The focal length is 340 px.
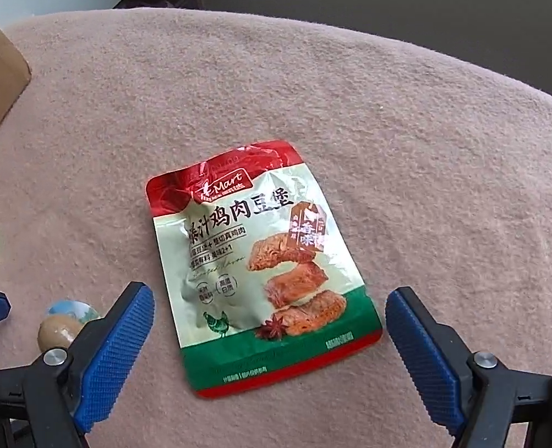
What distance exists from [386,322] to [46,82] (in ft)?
0.912

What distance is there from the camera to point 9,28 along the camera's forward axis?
0.882 feet

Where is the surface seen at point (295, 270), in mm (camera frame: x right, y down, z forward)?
(7, 17, 126)

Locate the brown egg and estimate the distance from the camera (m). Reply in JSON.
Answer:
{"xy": [59, 331], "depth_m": 0.121}

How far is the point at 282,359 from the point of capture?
119 mm

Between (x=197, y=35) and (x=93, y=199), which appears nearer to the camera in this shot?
(x=93, y=199)

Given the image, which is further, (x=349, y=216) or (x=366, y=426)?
(x=349, y=216)

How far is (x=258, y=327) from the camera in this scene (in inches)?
4.81

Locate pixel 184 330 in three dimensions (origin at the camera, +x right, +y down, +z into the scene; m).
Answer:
(-0.036, 0.043, 0.127)

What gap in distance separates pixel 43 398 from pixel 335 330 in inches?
3.84

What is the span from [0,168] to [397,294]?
25.6cm

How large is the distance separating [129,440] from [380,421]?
0.338 feet

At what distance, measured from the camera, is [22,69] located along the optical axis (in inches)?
7.89

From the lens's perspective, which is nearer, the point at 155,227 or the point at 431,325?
the point at 431,325

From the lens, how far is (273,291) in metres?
0.124

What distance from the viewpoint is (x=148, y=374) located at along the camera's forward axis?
0.126 metres

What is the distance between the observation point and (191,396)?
0.121 metres

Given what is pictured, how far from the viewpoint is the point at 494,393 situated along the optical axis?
2.35 inches
